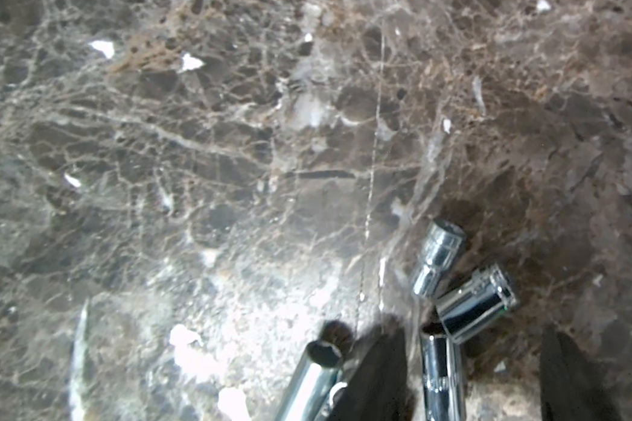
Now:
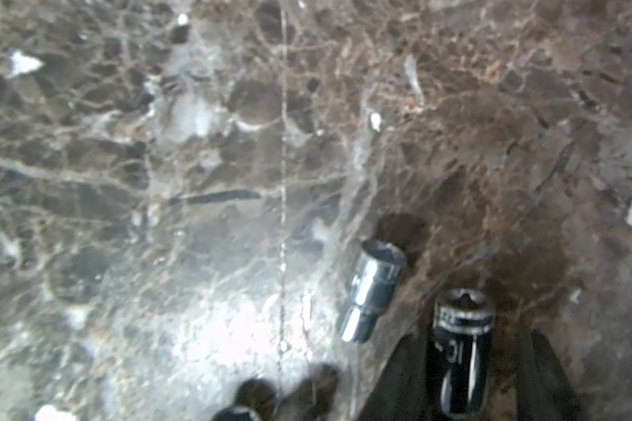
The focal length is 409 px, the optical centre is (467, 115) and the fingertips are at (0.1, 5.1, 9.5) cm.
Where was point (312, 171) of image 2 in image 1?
[395, 160]
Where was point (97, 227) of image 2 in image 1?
[230, 190]
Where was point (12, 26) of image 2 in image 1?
[186, 35]
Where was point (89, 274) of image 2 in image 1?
[221, 225]
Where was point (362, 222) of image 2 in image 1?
[430, 204]
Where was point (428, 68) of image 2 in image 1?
[490, 87]
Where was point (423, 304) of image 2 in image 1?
[474, 274]
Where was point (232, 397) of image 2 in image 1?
[319, 334]
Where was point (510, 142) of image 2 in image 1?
[552, 150]
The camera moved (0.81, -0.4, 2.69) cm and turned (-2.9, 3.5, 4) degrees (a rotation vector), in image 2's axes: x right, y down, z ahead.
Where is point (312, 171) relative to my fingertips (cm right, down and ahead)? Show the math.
Same point in image 1: (395, 160)
Lens distortion: small
Without the rotation = (395, 160) rotated by (2.9, -3.5, -4) degrees = (372, 145)
Parallax in x = 372 − 312 = 60 px
Pixels from centre = 372 − 467 = -95 px
Depth = (focal length × move right − pixels from centre × move ahead) ÷ parallax = (409 × 0.81 − (-95) × 2.69) ÷ 60 = (331.29 − (-255.55)) ÷ 60 = 586.84 ÷ 60 = 9.8 cm
Right of the camera = (x − centre x) × depth ÷ focal length = (312 − 467) × 9.8 ÷ 409 = -3.7 cm
Down from the camera = (y − centre y) × depth ÷ focal length = (171 − 115) × 9.8 ÷ 409 = 1.3 cm
Offset = (right, down, depth) − fingertips = (-3.7, 1.3, 9.8) − (0.1, 5.1, 9.5) = (-3.8, -3.8, 0.3) cm
If I closed now, would that point be between the fingertips? no
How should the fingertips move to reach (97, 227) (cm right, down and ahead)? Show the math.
Same point in image 1: (230, 190)
Lens distortion: small
Without the rotation = (230, 190) rotated by (2.9, -3.5, -4) degrees = (203, 189)
Parallax in x = 203 − 97 = 106 px
Pixels from centre = 203 − 467 = -264 px
Depth = (focal length × move right − pixels from centre × move ahead) ÷ parallax = (409 × 0.81 − (-264) × 2.69) ÷ 106 = (331.29 − (-710.16)) ÷ 106 = 1041.45 ÷ 106 = 9.8 cm
Right of the camera ≈ -8.9 cm
Down from the camera ≈ 2.5 cm
Offset = (right, down, depth) − fingertips = (-8.9, 2.5, 9.8) − (0.1, 5.1, 9.5) = (-9.0, -2.6, 0.3) cm
If I closed now, would that point be between the fingertips? no
